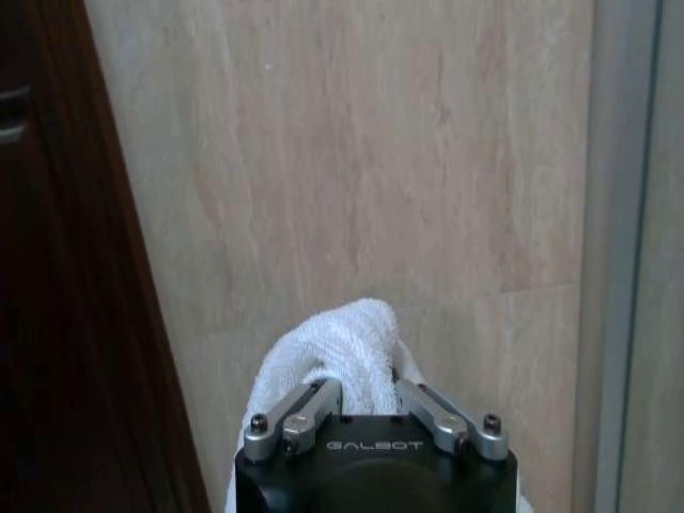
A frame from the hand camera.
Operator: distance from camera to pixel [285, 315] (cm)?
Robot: 40.5 centimeters
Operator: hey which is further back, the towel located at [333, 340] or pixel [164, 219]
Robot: pixel [164, 219]
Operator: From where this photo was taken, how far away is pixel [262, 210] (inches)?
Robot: 14.9 inches
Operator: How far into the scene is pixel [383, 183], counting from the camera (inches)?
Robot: 14.3 inches
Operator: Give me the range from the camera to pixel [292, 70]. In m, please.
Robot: 0.345 meters
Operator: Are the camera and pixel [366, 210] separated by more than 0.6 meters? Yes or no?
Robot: no
